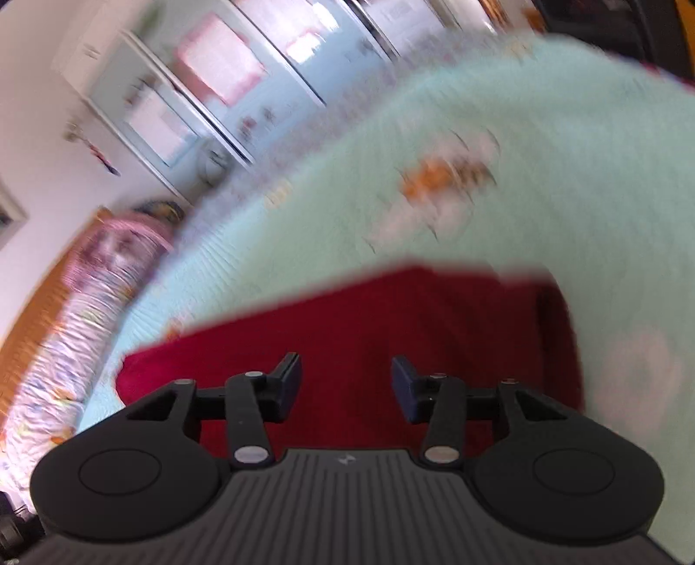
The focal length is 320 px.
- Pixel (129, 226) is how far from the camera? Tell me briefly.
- The distance from the camera to pixel (129, 226) is 1.26 m.
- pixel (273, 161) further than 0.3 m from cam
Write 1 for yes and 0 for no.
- 1
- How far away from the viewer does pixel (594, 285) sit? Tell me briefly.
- From the lens, pixel (594, 285) is about 0.14 m away.
